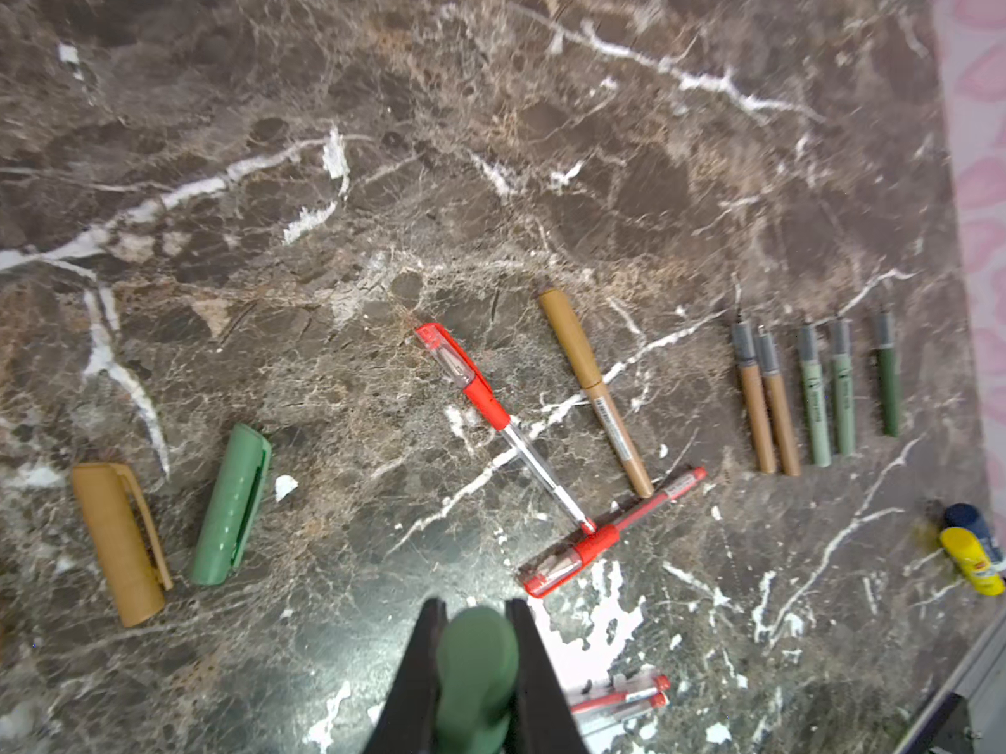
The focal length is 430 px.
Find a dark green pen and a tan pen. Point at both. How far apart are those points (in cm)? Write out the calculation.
Dark green pen: pixel (887, 359), depth ≈ 39.9 cm
Tan pen: pixel (571, 336), depth ≈ 24.2 cm
Gap across the image ≈ 33.4 cm
Depth gap = 39.9 - 24.2 = 15.7 cm
Straight-line distance = √(gap across the image² + depth gap²) = √(33.4² + 15.7²) = 36.9 cm
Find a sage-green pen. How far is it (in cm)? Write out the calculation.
Pixel: (807, 346)
Opposite edges: (806, 325), (823, 465)
Apparent span = √((823 - 806)² + (465 - 325)²) = 141 px
True span ≈ 11.0 cm
Depth = focal length × true span / apparent span = 430 × 11.0 / 141 = 33.5 cm
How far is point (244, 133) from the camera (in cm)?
18.4
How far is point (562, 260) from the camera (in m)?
0.253
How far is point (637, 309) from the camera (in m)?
0.277
